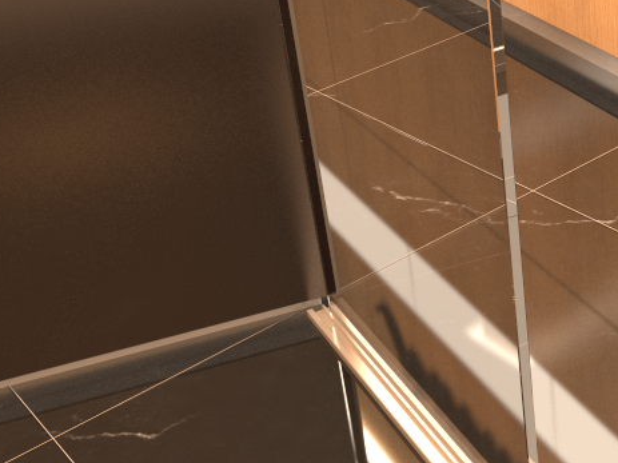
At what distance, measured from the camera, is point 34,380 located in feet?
8.87

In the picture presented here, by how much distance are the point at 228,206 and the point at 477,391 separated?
770 mm

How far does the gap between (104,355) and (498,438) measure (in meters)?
1.06

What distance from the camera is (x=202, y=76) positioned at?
239 centimetres

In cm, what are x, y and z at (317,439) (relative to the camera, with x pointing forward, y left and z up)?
(237, -2, -41)

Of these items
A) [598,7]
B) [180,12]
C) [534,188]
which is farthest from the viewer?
[598,7]

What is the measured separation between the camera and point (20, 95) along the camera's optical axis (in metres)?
2.33

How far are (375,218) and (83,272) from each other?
2.26 feet

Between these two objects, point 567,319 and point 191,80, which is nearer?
point 191,80

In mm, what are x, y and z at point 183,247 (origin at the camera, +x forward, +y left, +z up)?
(2566, 263, -32)

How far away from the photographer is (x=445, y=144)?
1.79 m

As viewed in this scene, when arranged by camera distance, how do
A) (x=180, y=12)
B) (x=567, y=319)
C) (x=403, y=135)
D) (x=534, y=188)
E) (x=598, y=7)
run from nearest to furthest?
(x=403, y=135)
(x=180, y=12)
(x=567, y=319)
(x=534, y=188)
(x=598, y=7)

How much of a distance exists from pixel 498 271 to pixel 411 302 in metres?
0.43

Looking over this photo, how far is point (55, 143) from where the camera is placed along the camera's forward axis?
2.40 m

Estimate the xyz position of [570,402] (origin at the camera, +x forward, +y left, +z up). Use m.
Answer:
(2.33, -0.52, -0.34)

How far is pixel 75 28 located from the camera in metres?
2.29

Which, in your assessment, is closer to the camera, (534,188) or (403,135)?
(403,135)

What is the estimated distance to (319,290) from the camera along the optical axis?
106 inches

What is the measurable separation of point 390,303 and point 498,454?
402mm

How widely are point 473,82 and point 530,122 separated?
1.83 metres

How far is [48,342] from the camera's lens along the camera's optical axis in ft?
8.55

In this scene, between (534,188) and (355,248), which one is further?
(534,188)

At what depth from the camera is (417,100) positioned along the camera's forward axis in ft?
6.02
